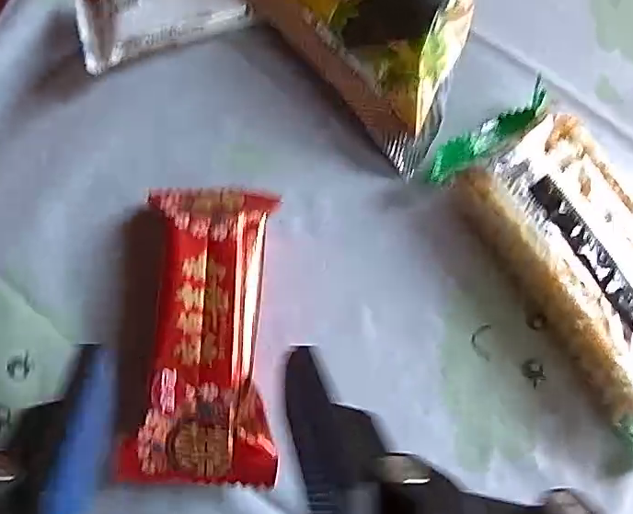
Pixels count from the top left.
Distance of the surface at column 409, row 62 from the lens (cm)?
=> 15.7
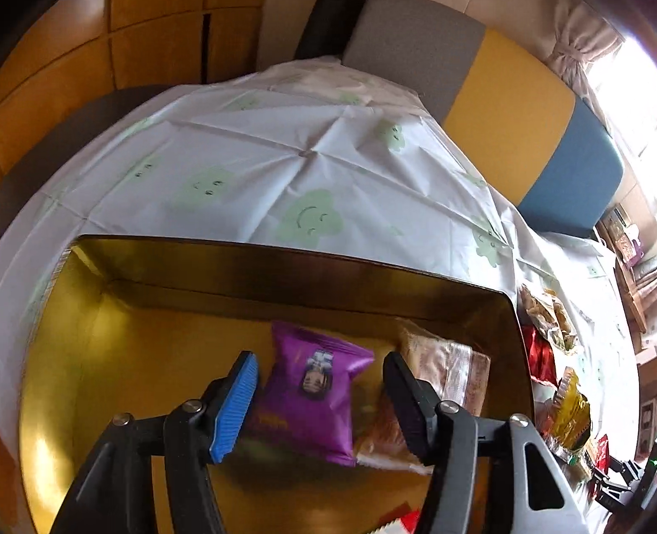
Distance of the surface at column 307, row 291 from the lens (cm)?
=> 14.4
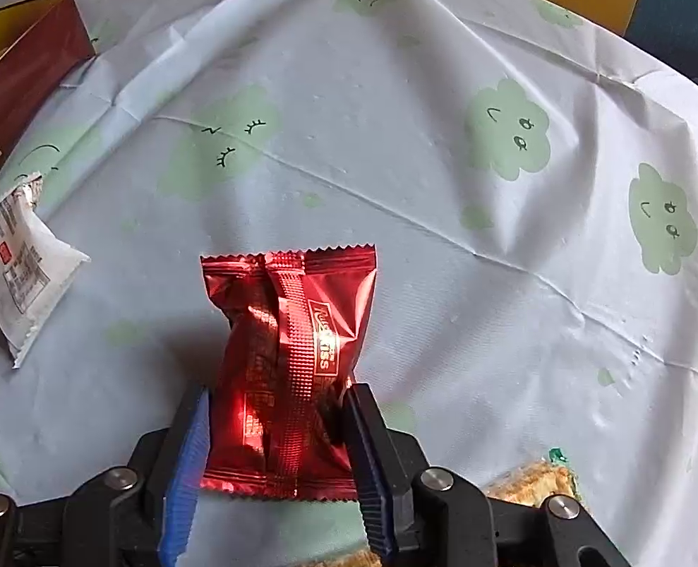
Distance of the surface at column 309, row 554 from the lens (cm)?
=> 11.3
